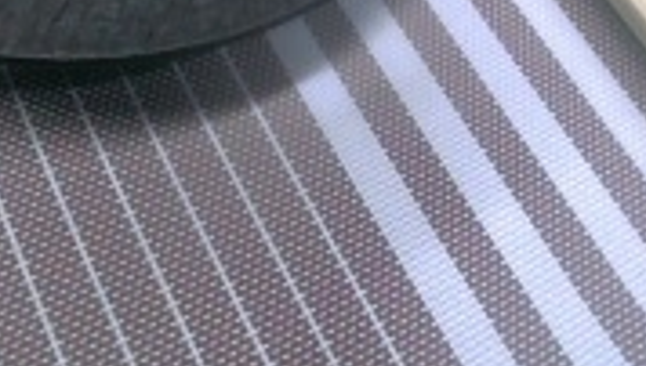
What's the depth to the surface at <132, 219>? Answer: 18.4 cm.
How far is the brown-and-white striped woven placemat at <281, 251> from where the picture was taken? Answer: 18.5 cm.
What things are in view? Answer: Striped woven mat, dark curved-edged object, beige edge
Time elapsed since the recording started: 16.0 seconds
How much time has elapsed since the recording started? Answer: 16.0 seconds
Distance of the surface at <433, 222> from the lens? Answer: 19.2 cm.
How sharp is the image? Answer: Slightly blurry and low resolution
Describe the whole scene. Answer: A woven surface with thin and wide pale stripes on a brownish-grey background fills most of the view. Part of a dark object with a curved edge covers the top left and casts a soft shadow. A small beige edge shows in the top right corner.
